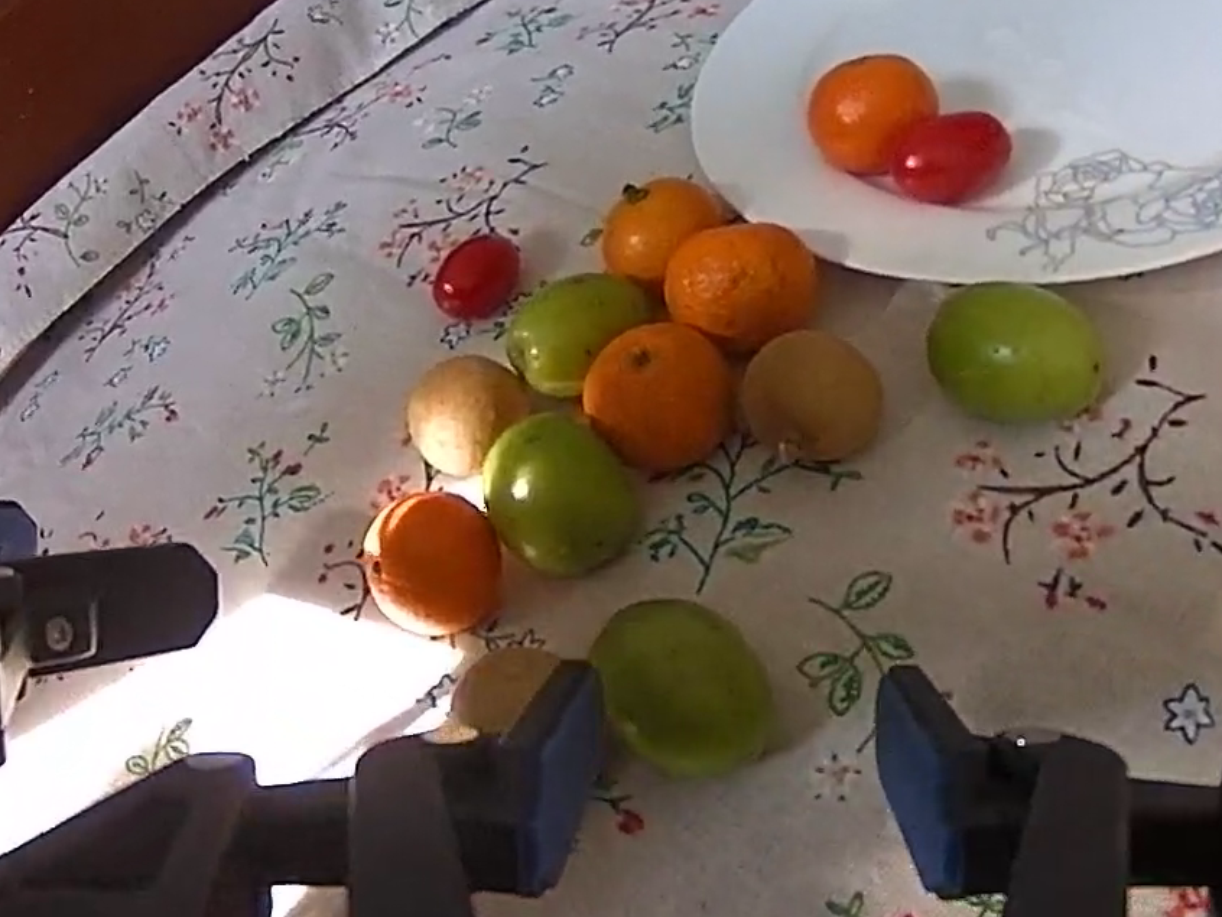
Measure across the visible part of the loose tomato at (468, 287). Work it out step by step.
Real size: about 2.7 cm
Opposite edges: (443, 313), (514, 243)
Size in the image = sqrt((514 - 443)^2 + (313 - 243)^2) = 100 px
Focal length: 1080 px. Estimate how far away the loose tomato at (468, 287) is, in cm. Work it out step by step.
Depth = focal length * real size / size in the image = 1080 * 2.7 / 100 = 29.2 cm
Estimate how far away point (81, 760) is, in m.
0.23
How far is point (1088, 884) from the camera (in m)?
0.07
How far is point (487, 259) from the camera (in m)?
0.28
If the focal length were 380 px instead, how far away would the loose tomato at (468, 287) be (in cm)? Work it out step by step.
Depth = focal length * real size / size in the image = 380 * 2.7 / 100 = 10.3 cm
